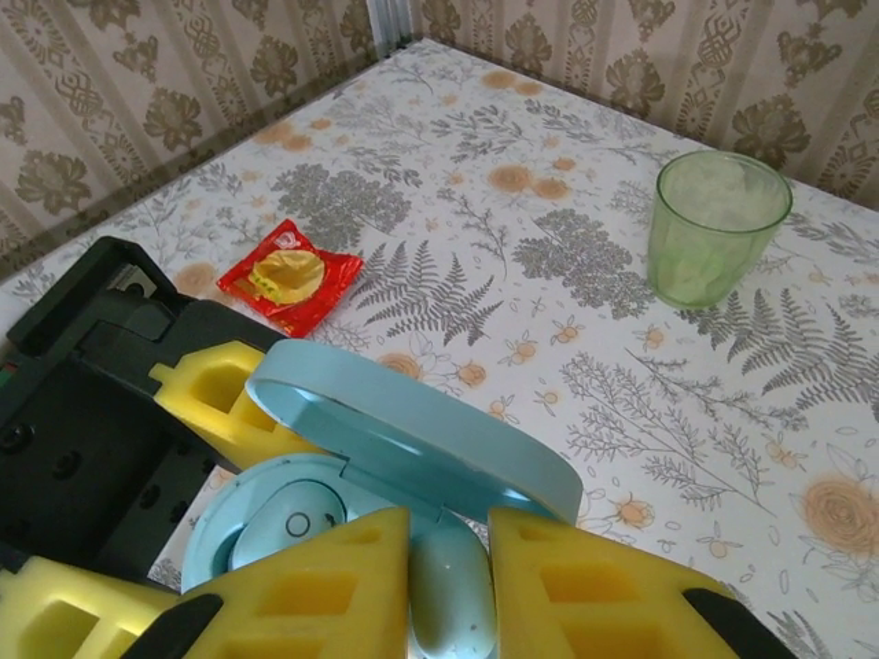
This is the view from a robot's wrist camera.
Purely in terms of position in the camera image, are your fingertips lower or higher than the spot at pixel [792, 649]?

In the camera image, the fingertips appear higher than the spot at pixel [792, 649].

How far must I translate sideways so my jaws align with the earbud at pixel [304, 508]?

From here, 2.7 centimetres left.

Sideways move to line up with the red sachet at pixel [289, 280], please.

Best guess: 12.5 centimetres left.

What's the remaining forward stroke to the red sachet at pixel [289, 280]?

I'd say 34.6 centimetres.

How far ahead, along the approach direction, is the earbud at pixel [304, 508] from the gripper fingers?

The earbud at pixel [304, 508]: 0.7 centimetres.

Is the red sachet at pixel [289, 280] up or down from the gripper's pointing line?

It's down.

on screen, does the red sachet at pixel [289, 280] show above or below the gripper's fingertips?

In the shot, the red sachet at pixel [289, 280] is above the gripper's fingertips.

